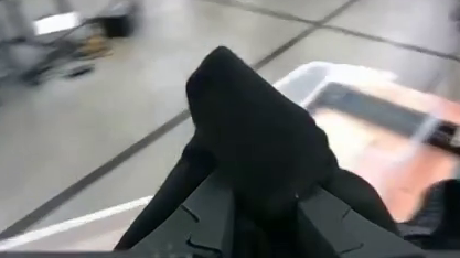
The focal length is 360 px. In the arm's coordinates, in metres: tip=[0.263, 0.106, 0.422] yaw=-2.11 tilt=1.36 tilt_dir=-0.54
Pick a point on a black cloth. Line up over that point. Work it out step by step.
Black cloth: at (258, 152)
Spot straight below the gripper: (254, 178)
Error right in the picture ~ 0.000 m
Error up in the picture ~ -0.007 m, ignoring height (the point only appears above the landing spot because of the viewpoint)
Picture right, in the arm's axes = (cos(yaw), sin(yaw)) = (cos(-2.11), sin(-2.11)) = (-0.513, -0.858)
Picture up, in the arm's axes = (-sin(yaw), cos(yaw)) = (0.858, -0.513)
Move = error right * picture right + error up * picture up = 0.000 * (-0.513, -0.858) + (-0.007) * (0.858, -0.513) = (-0.006, 0.004) m
Goal = tip + move = (0.263, 0.106) + (-0.006, 0.004) = (0.257, 0.110) m
Length of the move = sqrt((-0.006)**2 + 0.004**2) = 0.007 m
Lined up to begin with (within 0.02 m)? 0.007 < 0.02, so yes
